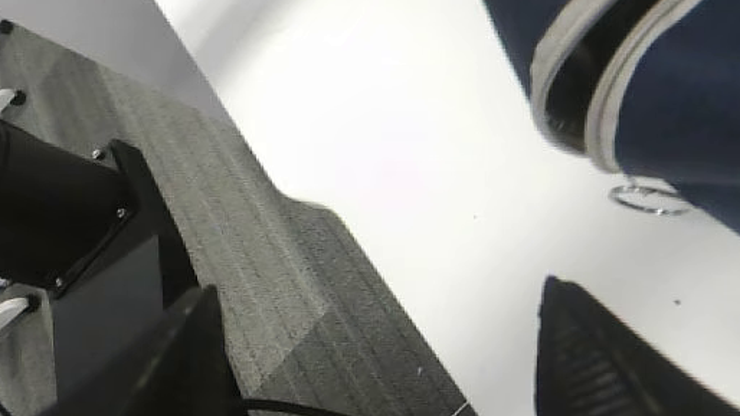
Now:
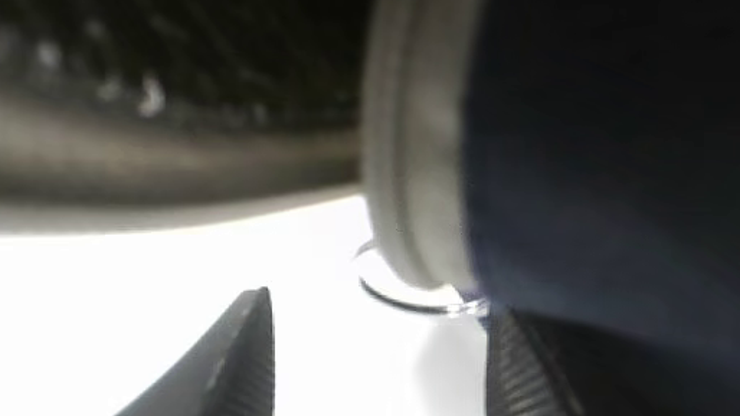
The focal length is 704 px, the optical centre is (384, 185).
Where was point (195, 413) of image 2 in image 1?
on the gripper
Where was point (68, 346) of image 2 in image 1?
[439, 282]
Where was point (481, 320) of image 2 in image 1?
[694, 211]
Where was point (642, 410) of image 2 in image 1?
on the gripper
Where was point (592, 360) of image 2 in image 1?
on the gripper
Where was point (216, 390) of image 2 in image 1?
on the gripper
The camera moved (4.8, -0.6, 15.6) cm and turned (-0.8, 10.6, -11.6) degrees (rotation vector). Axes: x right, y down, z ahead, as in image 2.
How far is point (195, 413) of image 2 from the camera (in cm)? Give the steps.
In image 1: it moves with the camera, so can't triangulate
Depth by eye ~ 8.0 cm
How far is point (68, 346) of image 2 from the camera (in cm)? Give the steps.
In image 1: (439, 282)
Lens distortion: small
Corrected for the turn = (439, 282) rotated by (0.8, -10.6, 11.6) degrees = (289, 268)
Shift in x = 289 - 68 = 221 px
Pixels from centre = 289 - 384 = -95 px
Depth = (focal length * move right - pixels from centre * move ahead) / shift = (704 * 4.8 - (-95) * 15.6) / 221 = (3379.2 - (-1482)) / 221 = 4861.2 / 221 = 22.0 cm
